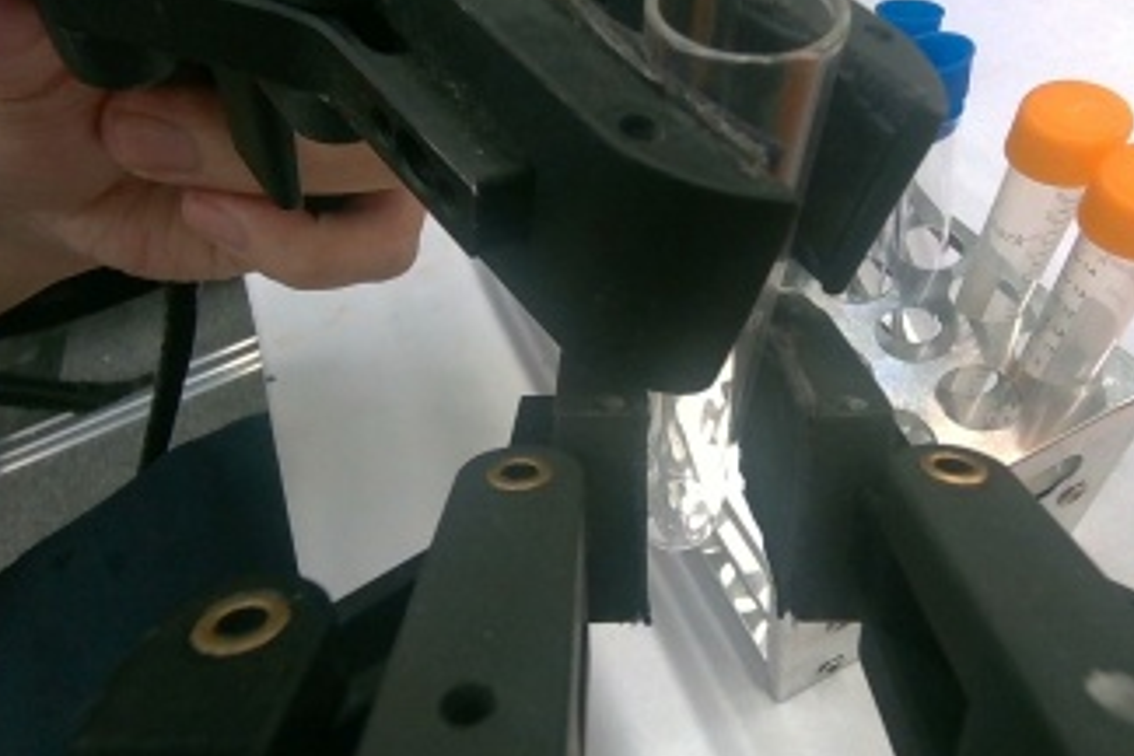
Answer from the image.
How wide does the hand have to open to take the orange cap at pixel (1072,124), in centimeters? 1.8
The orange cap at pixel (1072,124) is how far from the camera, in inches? 5.7
